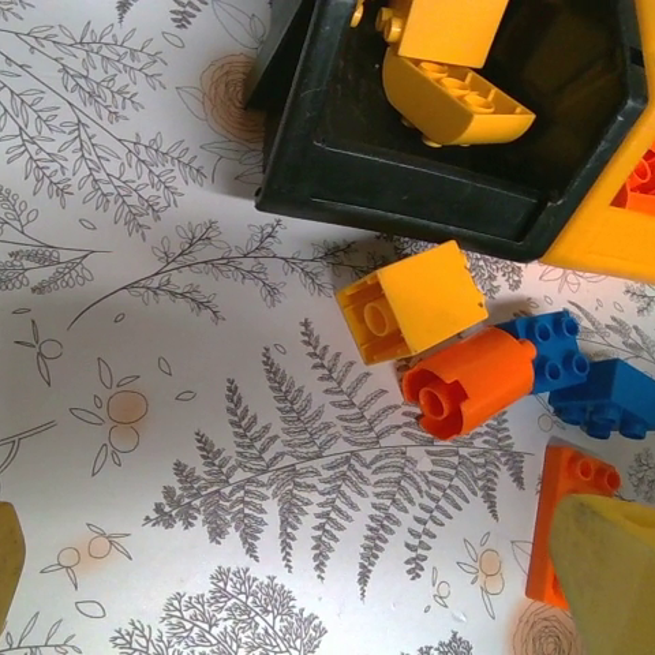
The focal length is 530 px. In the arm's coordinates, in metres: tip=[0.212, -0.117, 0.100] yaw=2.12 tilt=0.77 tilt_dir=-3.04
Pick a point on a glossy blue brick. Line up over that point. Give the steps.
Glossy blue brick: at (620, 399)
Going straight down, the gripper lands at: (179, 491)
Gap right in the image ≈ 0.171 m
Gap up in the image ≈ 0.032 m
Image right, in the arm's axes = (cos(yaw), sin(yaw)) = (cos(2.12), sin(2.12)) = (-0.522, 0.853)
Image up, in the arm's axes = (-sin(yaw), cos(yaw)) = (-0.853, -0.522)
Move = gap right × image right + gap up × image up = 0.171 × (-0.522, 0.853) + 0.032 × (-0.853, -0.522) = (-0.117, 0.129) m
Goal = tip + move = (0.212, -0.117) + (-0.117, 0.129) = (0.095, 0.012) m
Distance to move = √((-0.117)² + 0.129²) = 0.174 m
Already lined up (within 0.02 m)? 0.174 ≥ 0.02, so no
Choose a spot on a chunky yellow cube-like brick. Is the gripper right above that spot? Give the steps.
Chunky yellow cube-like brick: at (423, 299)
Going straight down, the gripper lands at: (179, 491)
Gap right in the image ≈ 0.077 m
Gap up in the image ≈ 0.064 m
Image right, in the arm's axes = (cos(yaw), sin(yaw)) = (cos(2.12), sin(2.12)) = (-0.522, 0.853)
Image up, in the arm's axes = (-sin(yaw), cos(yaw)) = (-0.853, -0.522)
Move = gap right × image right + gap up × image up = 0.077 × (-0.522, 0.853) + 0.064 × (-0.853, -0.522) = (-0.095, 0.032) m
Goal = tip + move = (0.212, -0.117) + (-0.095, 0.032) = (0.117, -0.085) m
Distance to move = √((-0.095)² + 0.032²) = 0.100 m
Lined up (within 0.02 m)? 0.100 ≥ 0.02, so no
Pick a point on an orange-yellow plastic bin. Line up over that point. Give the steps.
Orange-yellow plastic bin: at (607, 239)
Going straight down, the gripper lands at: (179, 491)
Gap right in the image ≈ 0.163 m
Gap up in the image ≈ 0.095 m
Image right, in the arm's axes = (cos(yaw), sin(yaw)) = (cos(2.12), sin(2.12)) = (-0.522, 0.853)
Image up, in the arm's axes = (-sin(yaw), cos(yaw)) = (-0.853, -0.522)
Move = gap right × image right + gap up × image up = 0.163 × (-0.522, 0.853) + 0.095 × (-0.853, -0.522) = (-0.166, 0.089) m
Goal = tip + move = (0.212, -0.117) + (-0.166, 0.089) = (0.046, -0.028) m
Distance to move = √((-0.166)² + 0.089²) = 0.188 m
Already lined up (within 0.02 m)? 0.188 ≥ 0.02, so no
